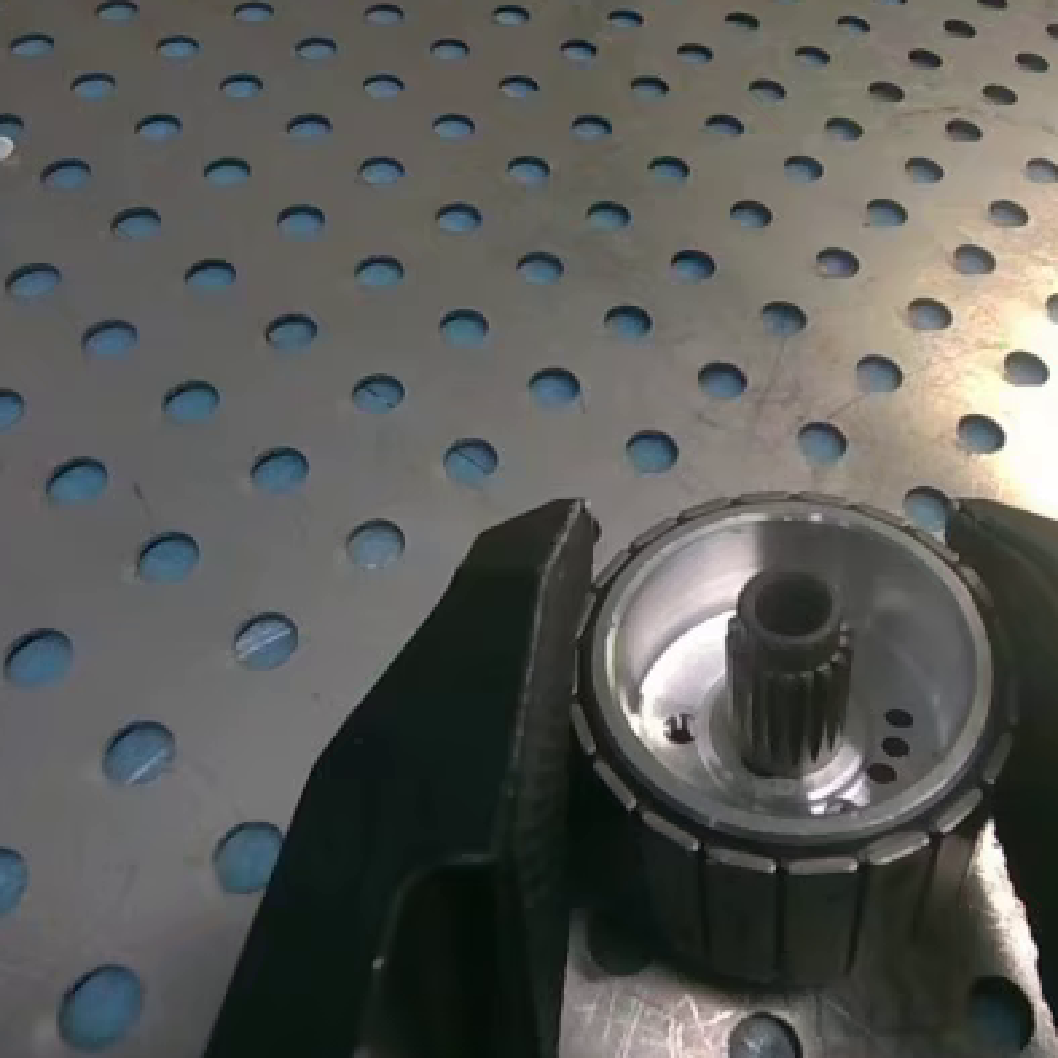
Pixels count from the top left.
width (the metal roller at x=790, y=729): 1.3 inches
